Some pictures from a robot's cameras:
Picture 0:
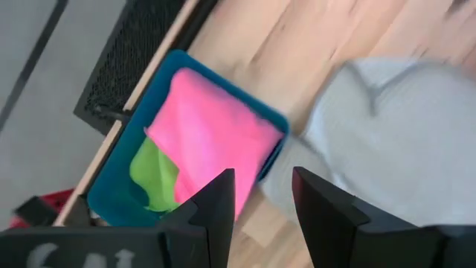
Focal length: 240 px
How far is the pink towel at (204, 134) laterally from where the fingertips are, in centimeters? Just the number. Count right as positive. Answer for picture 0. -5.7
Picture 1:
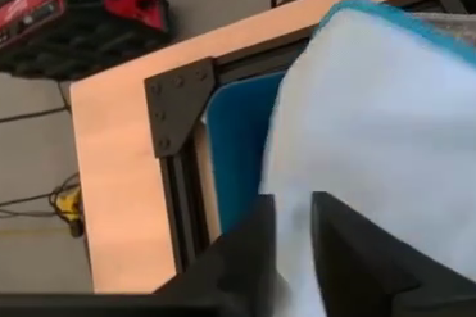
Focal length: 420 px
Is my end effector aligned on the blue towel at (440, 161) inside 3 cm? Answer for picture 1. No
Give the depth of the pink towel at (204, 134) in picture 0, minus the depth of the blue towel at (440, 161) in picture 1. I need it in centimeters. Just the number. 15.4
